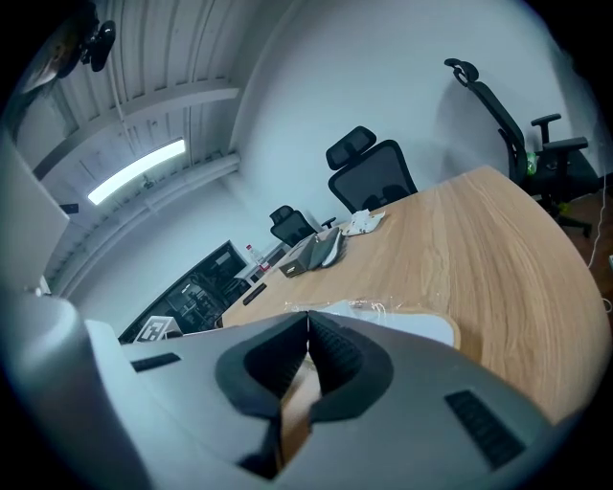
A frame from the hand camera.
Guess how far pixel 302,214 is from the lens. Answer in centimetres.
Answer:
Looks like 198.2 centimetres.
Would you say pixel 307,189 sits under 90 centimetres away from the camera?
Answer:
no
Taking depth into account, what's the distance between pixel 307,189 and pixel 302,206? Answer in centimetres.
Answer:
32.0 centimetres
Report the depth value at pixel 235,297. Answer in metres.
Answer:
Roughly 1.948 metres.
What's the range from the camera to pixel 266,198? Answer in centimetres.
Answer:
The depth is 248.0 centimetres.
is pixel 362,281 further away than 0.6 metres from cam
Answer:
no
